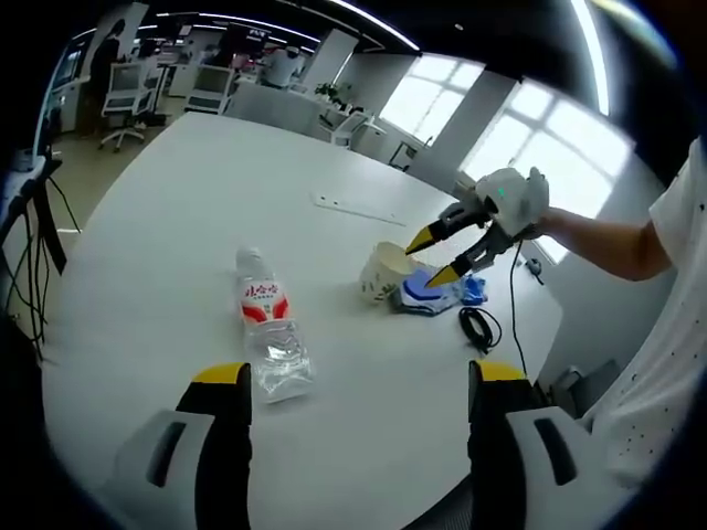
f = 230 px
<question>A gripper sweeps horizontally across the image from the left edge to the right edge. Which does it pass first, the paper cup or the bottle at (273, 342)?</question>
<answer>the bottle</answer>
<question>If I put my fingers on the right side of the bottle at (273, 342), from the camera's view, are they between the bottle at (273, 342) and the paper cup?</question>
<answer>yes</answer>
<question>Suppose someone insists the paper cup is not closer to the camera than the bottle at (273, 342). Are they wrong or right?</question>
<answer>right</answer>
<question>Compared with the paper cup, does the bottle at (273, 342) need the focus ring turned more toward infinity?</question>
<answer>no</answer>
